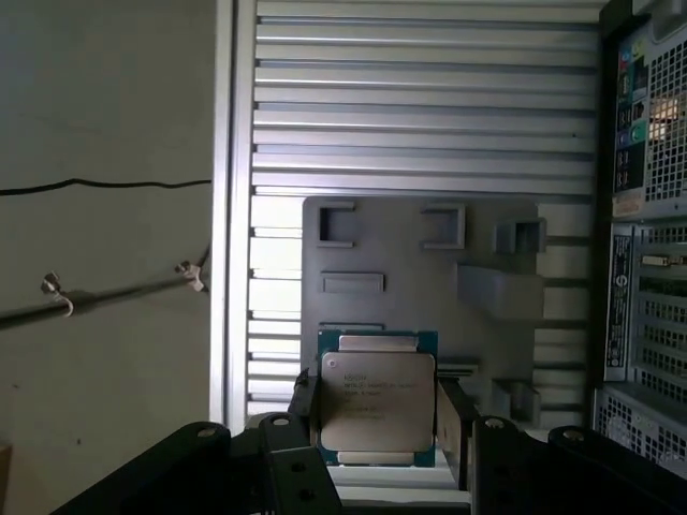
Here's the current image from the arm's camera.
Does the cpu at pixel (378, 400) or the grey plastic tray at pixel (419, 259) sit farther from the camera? the grey plastic tray
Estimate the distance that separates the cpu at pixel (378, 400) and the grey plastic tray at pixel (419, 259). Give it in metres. 0.247 m
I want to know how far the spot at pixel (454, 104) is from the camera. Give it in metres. 0.393 m
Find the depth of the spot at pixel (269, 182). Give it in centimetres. 40.0 cm
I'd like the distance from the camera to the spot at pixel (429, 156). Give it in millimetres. 396 mm
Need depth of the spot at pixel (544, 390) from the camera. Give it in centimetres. 40.1 cm
